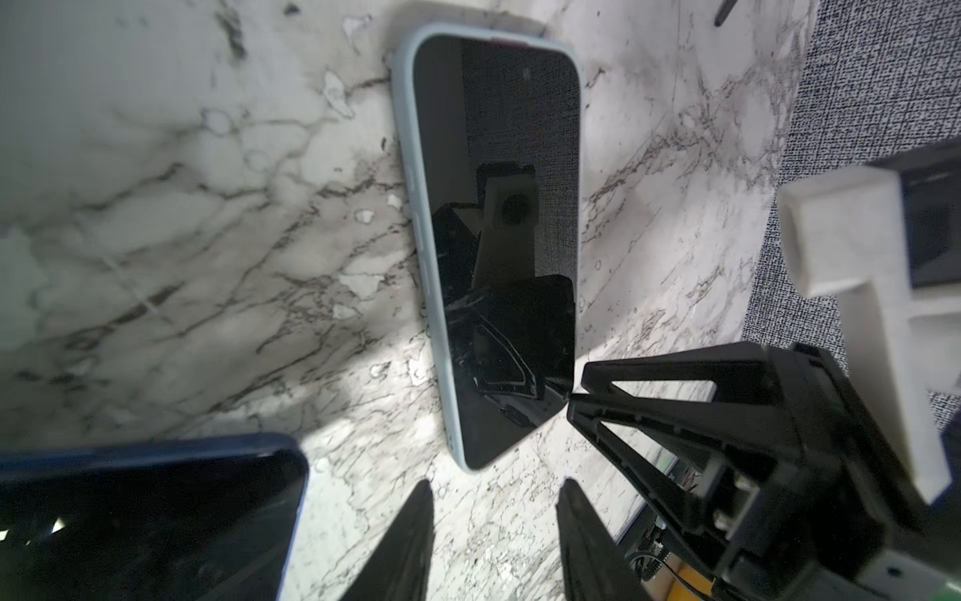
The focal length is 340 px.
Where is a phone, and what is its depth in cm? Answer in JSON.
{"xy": [485, 86], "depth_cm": 10.4}
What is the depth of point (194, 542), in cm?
8.1
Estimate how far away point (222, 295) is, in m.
0.080
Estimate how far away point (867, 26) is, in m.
0.378
